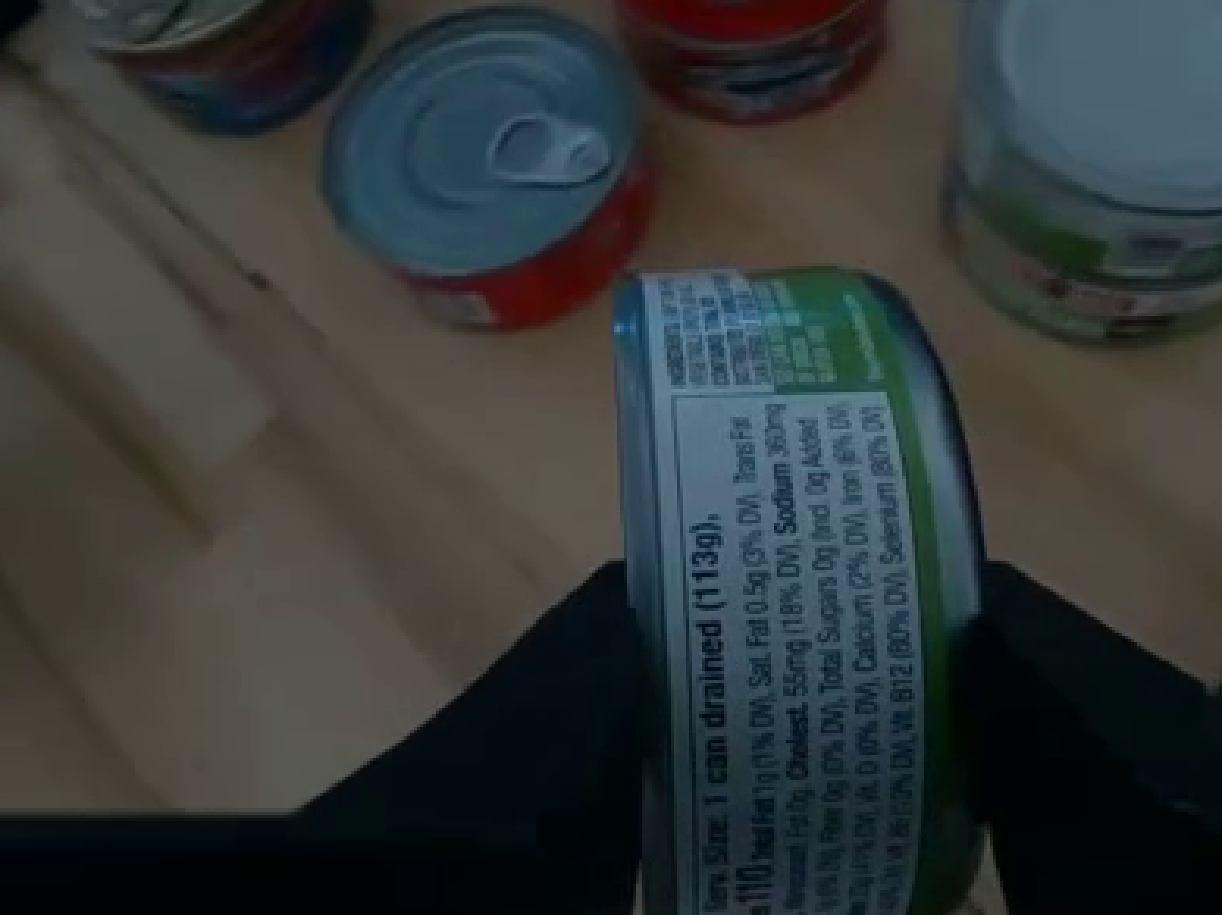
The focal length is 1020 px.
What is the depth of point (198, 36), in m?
0.281
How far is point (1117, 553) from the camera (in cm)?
24.0
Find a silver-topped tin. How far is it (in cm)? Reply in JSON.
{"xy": [1173, 101], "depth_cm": 20.6}
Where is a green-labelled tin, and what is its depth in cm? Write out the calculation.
Pixel: (797, 609)
Endpoints: (637, 620), (978, 600)
Size in the image = √((978 − 637)² + (620 − 600)²) = 342 px
True size ≈ 3.0 cm
Depth = focal length × true size ÷ size in the image = 1020 × 3.0 ÷ 342 = 8.9 cm
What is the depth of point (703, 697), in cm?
8.6
